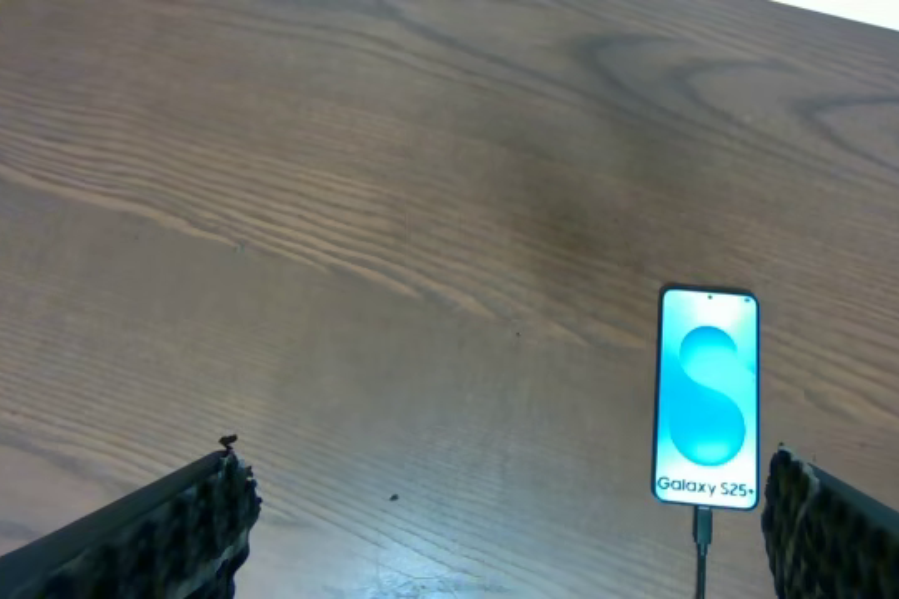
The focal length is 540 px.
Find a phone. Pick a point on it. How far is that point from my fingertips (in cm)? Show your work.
Where the fingertips would meet: pixel (509, 491), depth ≈ 9.5 cm
Phone: pixel (705, 446), depth ≈ 39.0 cm
Ahead = object depth - fingertip depth = 39.0 - 9.5 = 29.5 cm
Right of the fingertips ≈ 13.8 cm
Down from the fingertips ≈ 7.3 cm
Total distance = √(ahead² + right² + down²) = √(29.5² + 13.8² + 7.3²) = 33.4 cm
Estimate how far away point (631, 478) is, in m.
0.392
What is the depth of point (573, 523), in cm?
38.5
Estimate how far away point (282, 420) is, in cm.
40.3
